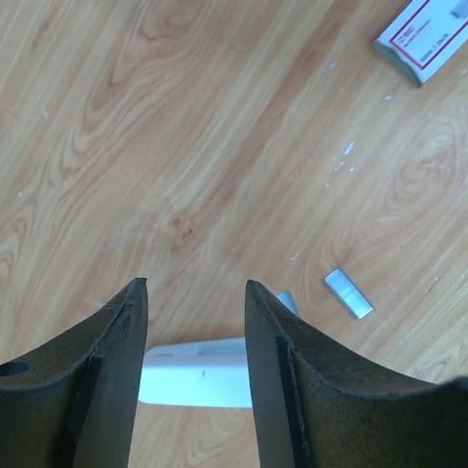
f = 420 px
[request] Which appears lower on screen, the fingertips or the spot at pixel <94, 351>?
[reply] the spot at pixel <94, 351>
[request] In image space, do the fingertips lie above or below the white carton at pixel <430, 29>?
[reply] below
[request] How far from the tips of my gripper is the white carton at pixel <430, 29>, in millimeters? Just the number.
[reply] 216
